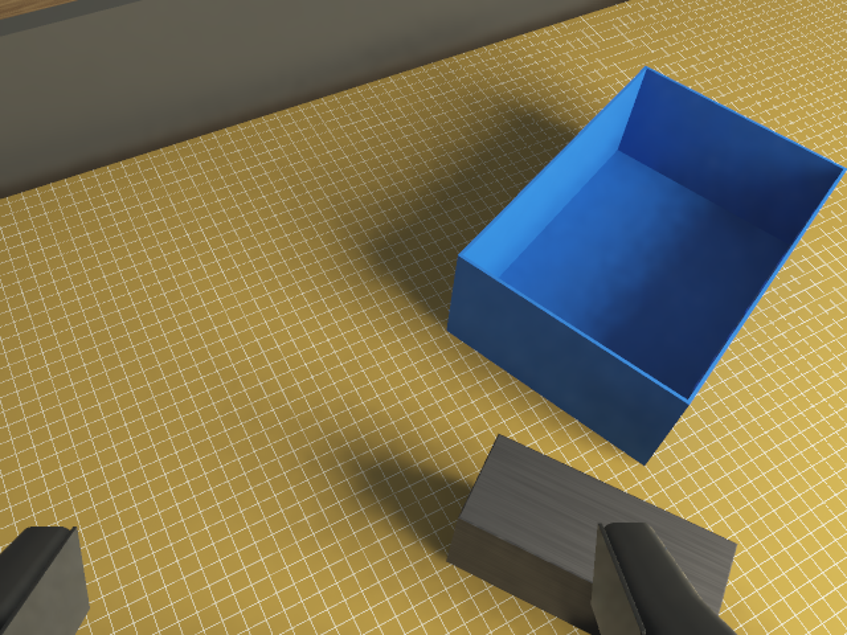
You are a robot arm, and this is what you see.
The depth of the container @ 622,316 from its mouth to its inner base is 9.3cm.
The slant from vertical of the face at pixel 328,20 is 0°.
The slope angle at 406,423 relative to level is 0°.
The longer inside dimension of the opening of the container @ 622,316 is 25.7cm.
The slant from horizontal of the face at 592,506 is 0°.
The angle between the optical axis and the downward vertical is 34°.
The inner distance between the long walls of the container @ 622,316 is 17.3cm.
